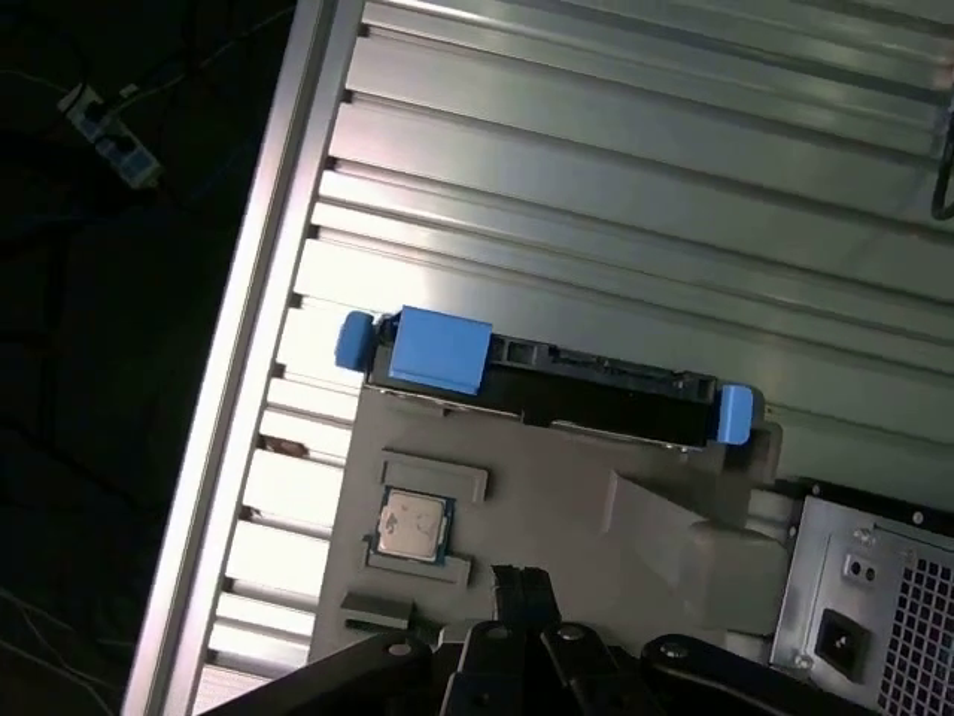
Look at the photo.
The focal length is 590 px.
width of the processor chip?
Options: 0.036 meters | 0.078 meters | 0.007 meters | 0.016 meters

0.036 meters

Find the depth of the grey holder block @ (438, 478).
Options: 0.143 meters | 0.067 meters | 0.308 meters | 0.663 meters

0.308 meters

